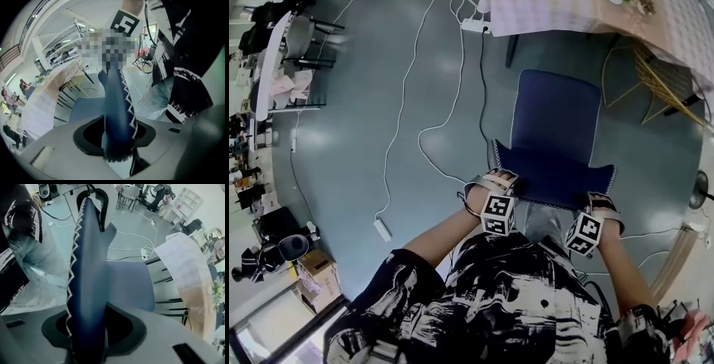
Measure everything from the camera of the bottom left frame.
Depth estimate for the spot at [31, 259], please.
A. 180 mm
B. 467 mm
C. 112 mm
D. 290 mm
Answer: A
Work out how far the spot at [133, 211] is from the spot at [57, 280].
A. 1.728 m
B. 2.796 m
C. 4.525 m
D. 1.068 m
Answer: B
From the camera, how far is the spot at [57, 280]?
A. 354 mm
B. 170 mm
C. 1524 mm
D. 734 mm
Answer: D
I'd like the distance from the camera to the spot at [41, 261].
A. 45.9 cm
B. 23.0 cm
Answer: B
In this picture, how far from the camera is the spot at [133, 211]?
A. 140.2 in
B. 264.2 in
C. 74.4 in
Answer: C
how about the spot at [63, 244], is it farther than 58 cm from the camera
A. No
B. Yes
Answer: B
